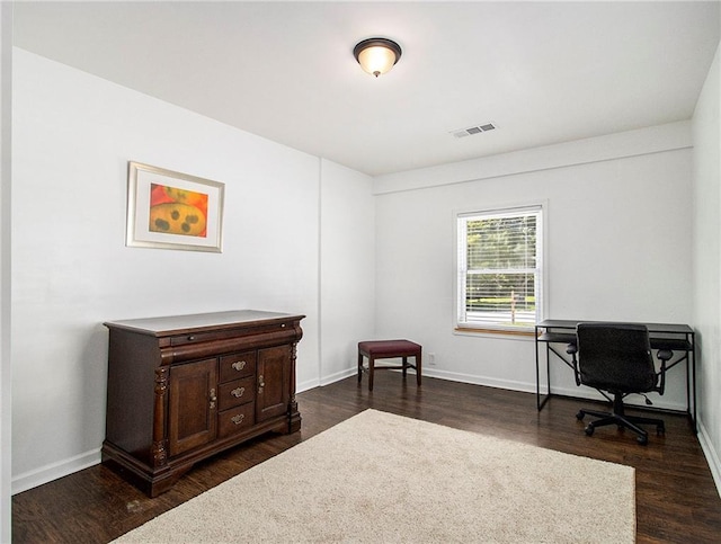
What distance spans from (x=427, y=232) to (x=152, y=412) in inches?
147

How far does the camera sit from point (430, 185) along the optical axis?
16.9ft

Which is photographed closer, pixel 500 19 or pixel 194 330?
pixel 500 19

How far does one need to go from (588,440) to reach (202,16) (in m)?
3.79

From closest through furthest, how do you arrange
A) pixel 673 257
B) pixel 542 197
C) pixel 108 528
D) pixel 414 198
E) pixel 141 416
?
1. pixel 108 528
2. pixel 141 416
3. pixel 673 257
4. pixel 542 197
5. pixel 414 198

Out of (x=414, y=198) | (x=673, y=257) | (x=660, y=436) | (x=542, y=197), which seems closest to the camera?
(x=660, y=436)

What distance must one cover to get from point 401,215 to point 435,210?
0.49 metres

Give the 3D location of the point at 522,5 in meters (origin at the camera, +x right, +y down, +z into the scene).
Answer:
(0.82, -1.36, 2.08)

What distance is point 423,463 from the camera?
8.87 feet

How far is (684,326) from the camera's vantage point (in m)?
3.60

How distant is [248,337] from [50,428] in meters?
1.30

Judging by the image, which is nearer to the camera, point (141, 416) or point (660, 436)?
point (141, 416)

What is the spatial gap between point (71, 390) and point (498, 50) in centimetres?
345

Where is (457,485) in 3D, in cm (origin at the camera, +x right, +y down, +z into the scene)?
(57, 126, 241)

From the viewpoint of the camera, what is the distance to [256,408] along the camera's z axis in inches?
120

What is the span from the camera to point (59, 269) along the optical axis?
8.52 ft

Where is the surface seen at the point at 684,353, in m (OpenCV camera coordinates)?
(2.88, 0.72, 3.65)

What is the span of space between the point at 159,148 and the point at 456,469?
3157mm

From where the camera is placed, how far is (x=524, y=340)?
4496mm

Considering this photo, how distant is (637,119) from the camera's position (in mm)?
3627

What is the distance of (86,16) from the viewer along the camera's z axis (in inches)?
85.5

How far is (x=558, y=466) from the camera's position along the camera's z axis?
104 inches

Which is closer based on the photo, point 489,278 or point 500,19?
point 500,19
